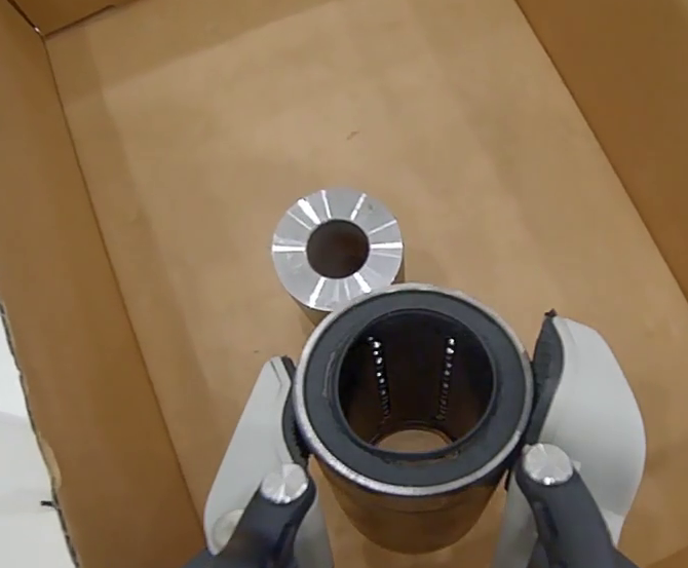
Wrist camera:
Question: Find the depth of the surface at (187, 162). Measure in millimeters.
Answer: 220 millimeters.

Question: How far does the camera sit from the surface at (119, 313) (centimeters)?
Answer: 19.6 centimeters.

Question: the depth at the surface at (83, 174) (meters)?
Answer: 0.225 meters.

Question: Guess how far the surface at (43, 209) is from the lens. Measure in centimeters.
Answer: 18.1 centimeters.

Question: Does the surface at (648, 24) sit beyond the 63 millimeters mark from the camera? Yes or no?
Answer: Yes.

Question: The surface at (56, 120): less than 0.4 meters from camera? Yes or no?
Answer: Yes.

